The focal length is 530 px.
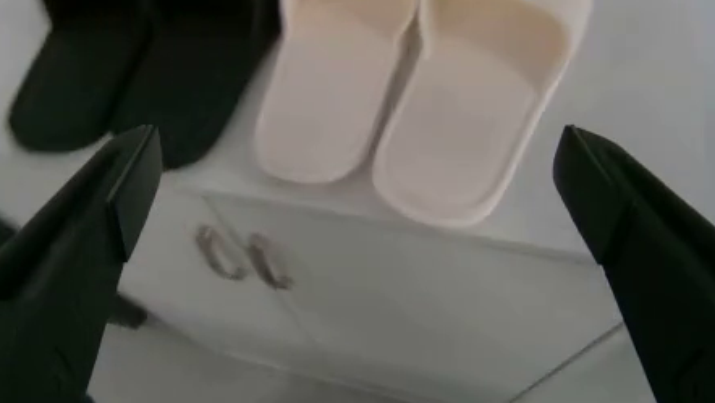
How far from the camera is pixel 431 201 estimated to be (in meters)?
0.337

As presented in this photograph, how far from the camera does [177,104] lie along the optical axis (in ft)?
1.322

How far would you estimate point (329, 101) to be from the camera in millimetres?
372

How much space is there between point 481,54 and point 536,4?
0.152 feet

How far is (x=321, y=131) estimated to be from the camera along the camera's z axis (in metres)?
0.367

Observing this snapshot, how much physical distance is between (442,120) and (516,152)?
0.052 m

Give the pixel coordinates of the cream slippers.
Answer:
(426, 57)

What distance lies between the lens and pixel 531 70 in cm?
35.2

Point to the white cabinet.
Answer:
(460, 308)

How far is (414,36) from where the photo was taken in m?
0.391

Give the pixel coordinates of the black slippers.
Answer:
[143,25]

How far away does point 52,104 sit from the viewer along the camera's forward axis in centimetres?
41.3

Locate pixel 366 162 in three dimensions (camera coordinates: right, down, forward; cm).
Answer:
(0.6, -2.7, 36.9)

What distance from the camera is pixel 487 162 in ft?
1.112

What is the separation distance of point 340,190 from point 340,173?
0.014 meters

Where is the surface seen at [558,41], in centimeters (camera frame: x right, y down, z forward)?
(13.1, -10.5, 34.6)
